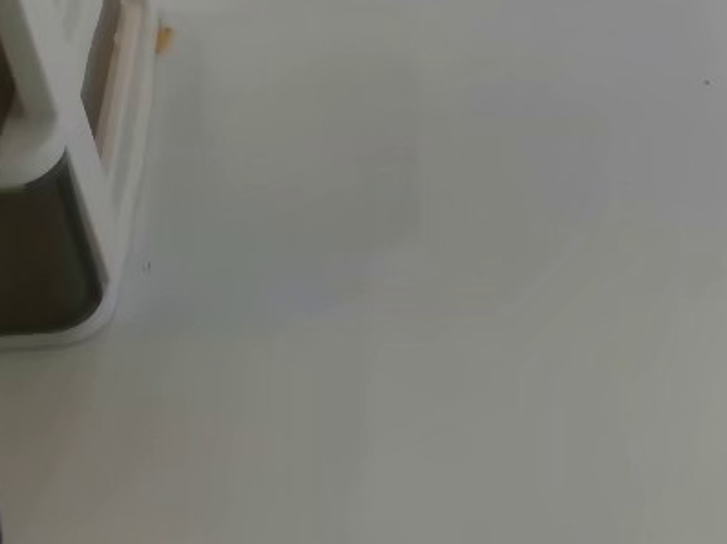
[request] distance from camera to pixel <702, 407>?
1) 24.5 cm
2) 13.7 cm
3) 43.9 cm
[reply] 3
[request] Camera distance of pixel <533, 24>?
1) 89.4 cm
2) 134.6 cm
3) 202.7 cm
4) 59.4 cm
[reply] 4
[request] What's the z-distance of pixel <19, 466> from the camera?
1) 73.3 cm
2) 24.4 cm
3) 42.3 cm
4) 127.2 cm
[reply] 3
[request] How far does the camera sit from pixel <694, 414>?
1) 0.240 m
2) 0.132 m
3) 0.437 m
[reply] 3
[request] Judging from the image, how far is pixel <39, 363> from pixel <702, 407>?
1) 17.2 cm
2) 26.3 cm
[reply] 2
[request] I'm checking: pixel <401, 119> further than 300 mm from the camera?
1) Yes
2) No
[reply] 1
